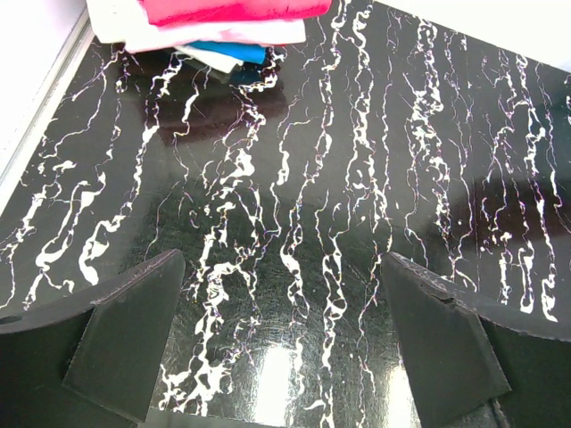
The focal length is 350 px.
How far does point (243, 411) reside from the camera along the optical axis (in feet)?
1.166

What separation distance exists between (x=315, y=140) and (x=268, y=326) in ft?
0.860

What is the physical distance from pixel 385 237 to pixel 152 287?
39.4 centimetres

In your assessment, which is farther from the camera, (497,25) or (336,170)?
(497,25)

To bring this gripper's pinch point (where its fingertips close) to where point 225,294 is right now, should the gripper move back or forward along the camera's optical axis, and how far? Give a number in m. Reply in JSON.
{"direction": "forward", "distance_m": 0.242}

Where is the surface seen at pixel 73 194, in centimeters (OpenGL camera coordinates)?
(-24.0, 2.5, -38.8)

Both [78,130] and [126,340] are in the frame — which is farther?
[78,130]

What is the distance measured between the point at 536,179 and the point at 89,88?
2.272 feet

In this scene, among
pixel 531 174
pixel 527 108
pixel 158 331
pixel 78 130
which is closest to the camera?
pixel 158 331

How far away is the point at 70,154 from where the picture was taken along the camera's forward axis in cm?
40.3

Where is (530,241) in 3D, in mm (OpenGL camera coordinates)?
(374, -37, -528)

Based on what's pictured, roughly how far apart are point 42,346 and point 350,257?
40.2 centimetres

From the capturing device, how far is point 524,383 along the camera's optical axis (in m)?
0.063

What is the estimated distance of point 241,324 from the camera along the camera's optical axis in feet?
1.261

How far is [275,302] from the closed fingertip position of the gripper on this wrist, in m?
0.265

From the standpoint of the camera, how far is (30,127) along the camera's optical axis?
40.3 cm

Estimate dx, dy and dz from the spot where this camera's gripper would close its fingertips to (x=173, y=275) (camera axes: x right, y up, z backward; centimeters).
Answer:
(-4.3, -0.4, 1.1)

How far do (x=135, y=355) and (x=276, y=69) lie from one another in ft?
1.629

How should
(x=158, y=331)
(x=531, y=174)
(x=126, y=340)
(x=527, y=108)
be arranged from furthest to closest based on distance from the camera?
(x=527, y=108) > (x=531, y=174) > (x=158, y=331) > (x=126, y=340)

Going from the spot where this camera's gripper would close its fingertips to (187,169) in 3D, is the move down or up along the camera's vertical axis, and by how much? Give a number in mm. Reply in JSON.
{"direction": "up", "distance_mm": 78}

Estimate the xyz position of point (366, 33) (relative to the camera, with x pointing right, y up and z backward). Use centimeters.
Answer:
(13.8, 32.1, -60.1)

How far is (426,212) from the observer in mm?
498

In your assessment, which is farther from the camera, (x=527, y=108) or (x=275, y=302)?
(x=527, y=108)

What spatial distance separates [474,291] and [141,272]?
0.478 metres

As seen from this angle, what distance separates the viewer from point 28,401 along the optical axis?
64 mm

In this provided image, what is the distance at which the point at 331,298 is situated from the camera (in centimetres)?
42.0

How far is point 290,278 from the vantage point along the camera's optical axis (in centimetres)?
41.6
